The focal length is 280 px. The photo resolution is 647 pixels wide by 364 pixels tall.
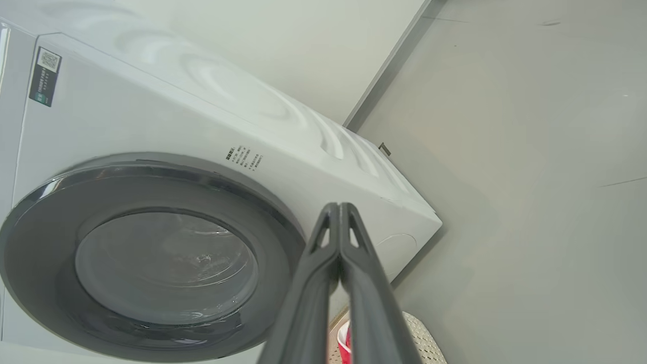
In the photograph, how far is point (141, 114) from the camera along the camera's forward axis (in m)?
0.38

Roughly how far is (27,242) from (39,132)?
15.1cm

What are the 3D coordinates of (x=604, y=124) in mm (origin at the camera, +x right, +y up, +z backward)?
(455, 95, -433)

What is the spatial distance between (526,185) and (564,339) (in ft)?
0.88

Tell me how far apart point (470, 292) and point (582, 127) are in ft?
1.14

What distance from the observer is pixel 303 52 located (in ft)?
3.08

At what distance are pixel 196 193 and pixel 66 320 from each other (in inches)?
14.00

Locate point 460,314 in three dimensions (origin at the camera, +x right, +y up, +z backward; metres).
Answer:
(0.260, -0.249, -0.495)

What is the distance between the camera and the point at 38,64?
32.5 centimetres

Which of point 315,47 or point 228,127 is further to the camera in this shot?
point 315,47

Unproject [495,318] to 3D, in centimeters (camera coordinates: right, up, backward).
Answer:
(29.1, -23.0, -43.9)

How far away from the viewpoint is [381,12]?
0.91 metres

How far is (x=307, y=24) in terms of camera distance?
90.1cm

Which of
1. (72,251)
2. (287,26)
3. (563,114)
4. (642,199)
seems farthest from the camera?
(287,26)

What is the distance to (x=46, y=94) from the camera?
0.34 metres

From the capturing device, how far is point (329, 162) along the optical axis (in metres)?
0.49

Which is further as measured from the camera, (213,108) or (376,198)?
(376,198)

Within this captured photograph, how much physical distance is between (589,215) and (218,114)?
56.3 cm

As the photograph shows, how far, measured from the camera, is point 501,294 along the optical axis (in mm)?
450

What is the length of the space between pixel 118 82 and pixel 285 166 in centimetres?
23.4

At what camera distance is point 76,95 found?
34.9cm

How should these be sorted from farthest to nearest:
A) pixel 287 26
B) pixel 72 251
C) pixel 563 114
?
pixel 287 26
pixel 563 114
pixel 72 251

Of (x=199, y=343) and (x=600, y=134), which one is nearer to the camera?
(x=600, y=134)
